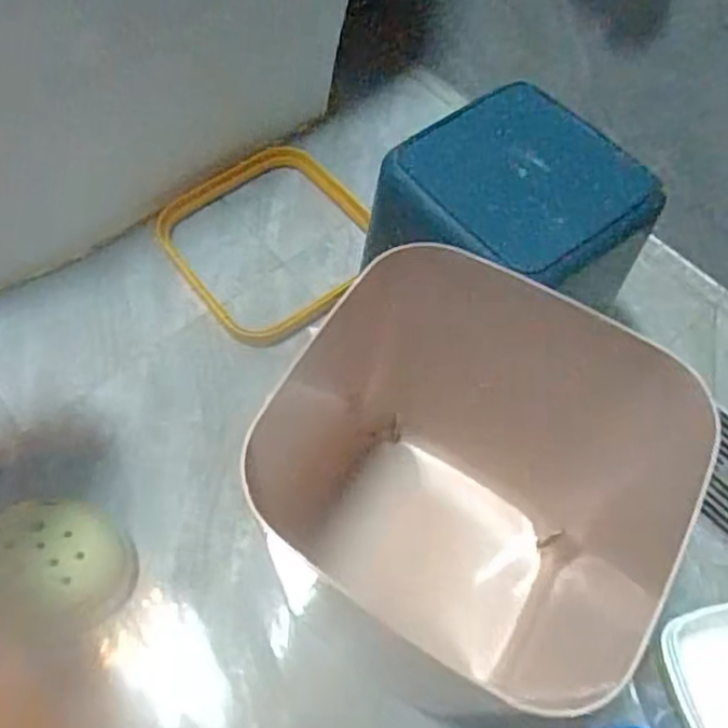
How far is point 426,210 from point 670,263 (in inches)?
14.62

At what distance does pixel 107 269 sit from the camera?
2.410 ft

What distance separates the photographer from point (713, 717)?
0.532 metres

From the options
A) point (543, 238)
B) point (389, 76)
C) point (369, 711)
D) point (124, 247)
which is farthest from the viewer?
point (389, 76)

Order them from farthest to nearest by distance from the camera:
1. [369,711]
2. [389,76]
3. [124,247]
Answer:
[389,76] > [124,247] > [369,711]

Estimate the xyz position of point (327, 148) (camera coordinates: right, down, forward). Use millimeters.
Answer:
(-45, -255, 837)

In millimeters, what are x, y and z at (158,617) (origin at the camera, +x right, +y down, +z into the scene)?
(-167, 198, 602)

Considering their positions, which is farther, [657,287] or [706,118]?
[657,287]

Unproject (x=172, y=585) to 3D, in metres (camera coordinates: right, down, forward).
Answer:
(-0.159, 0.176, 0.613)

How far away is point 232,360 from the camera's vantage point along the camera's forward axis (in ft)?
2.290

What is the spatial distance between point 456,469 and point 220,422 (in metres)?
0.209

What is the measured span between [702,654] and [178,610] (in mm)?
373

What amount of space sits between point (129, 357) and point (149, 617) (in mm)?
232

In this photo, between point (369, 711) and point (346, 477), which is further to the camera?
point (346, 477)

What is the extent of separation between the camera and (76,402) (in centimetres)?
67.1

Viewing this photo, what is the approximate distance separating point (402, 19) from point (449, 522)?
578 millimetres

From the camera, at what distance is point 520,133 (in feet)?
1.784

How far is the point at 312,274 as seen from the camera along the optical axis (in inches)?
29.96

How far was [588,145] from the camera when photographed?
0.539 metres

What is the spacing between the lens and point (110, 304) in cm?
71.5

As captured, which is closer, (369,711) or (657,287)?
(369,711)

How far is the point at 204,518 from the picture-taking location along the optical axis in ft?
2.076

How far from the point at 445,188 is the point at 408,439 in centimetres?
23.2
